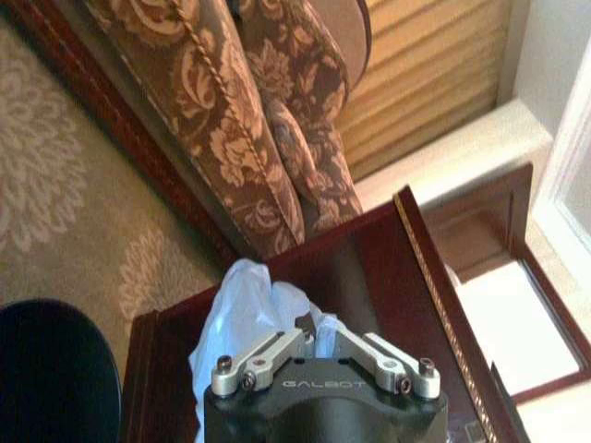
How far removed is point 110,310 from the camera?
0.790 meters

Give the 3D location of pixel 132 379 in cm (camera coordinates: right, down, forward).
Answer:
(-42.8, 29.8, 76.4)

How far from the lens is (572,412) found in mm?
2209

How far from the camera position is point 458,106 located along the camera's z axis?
120.02 inches

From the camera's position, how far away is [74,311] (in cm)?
42.8

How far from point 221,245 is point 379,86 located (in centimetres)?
215.7

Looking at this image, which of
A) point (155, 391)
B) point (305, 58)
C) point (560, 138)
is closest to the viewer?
point (155, 391)

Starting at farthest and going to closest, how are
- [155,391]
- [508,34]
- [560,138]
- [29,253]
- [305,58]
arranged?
[508,34], [560,138], [305,58], [155,391], [29,253]

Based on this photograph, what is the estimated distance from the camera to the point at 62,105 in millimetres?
823

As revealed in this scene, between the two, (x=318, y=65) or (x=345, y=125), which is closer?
(x=318, y=65)

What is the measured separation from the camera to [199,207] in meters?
1.116

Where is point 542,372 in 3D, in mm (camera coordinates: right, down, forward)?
(1931, 880, 2370)

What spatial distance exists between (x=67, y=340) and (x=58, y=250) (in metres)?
0.354

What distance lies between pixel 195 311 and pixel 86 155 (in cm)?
46.8

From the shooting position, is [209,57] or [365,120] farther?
[365,120]

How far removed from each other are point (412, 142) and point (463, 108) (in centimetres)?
54.0

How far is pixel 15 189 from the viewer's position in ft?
2.139

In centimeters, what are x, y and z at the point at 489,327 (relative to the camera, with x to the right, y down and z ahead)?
(168.2, 67.9, 263.8)

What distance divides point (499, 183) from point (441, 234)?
1.687ft

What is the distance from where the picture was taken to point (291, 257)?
79.6 cm

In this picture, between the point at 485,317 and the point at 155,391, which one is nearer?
the point at 155,391

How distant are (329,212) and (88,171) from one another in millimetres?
949

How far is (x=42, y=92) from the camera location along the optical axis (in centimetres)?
77.7
